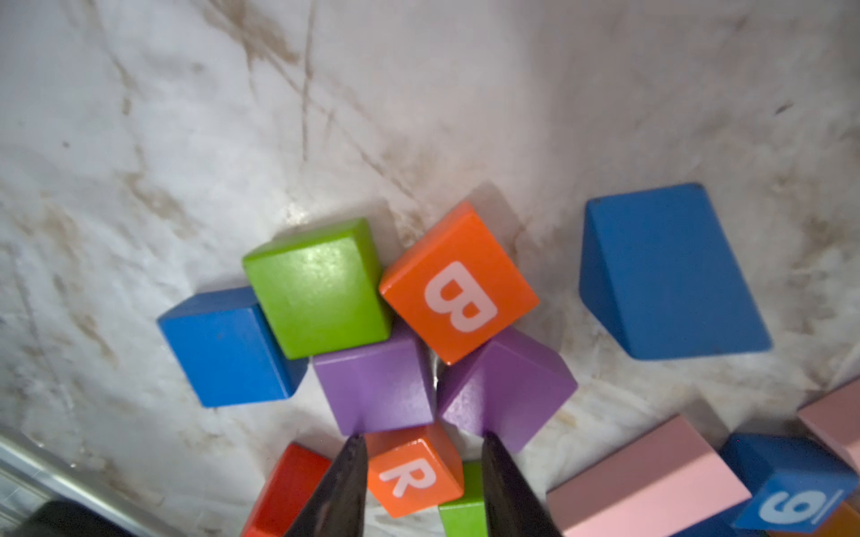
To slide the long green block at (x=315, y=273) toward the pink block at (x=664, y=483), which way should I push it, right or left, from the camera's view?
right
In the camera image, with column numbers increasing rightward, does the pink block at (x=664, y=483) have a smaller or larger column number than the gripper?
larger
